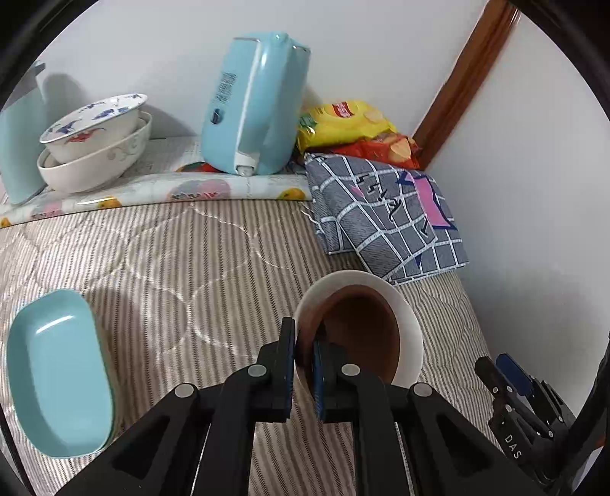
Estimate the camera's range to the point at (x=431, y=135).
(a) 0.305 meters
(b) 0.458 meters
(b)

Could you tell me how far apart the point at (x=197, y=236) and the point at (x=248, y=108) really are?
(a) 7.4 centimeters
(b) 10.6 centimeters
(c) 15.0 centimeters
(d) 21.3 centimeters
(c)

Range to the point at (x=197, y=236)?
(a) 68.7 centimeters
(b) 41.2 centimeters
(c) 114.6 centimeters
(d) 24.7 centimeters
(d)

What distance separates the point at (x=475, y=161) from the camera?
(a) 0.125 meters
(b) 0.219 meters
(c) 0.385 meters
(c)

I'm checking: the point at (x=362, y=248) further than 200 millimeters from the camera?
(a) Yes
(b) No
(a)

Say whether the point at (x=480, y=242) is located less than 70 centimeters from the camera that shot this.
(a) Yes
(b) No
(a)

